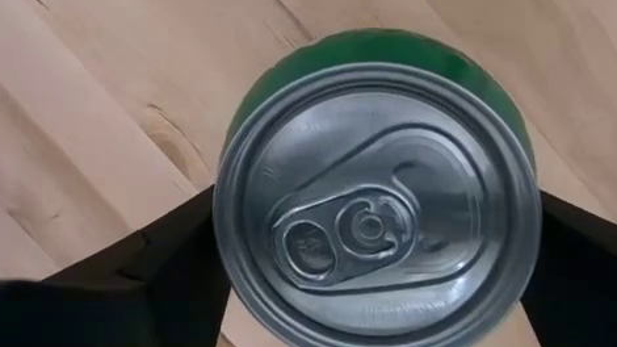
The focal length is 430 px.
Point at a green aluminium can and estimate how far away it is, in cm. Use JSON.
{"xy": [378, 196], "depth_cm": 7.9}
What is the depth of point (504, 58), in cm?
17.9
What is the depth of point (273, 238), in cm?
8.2
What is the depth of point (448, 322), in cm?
8.2
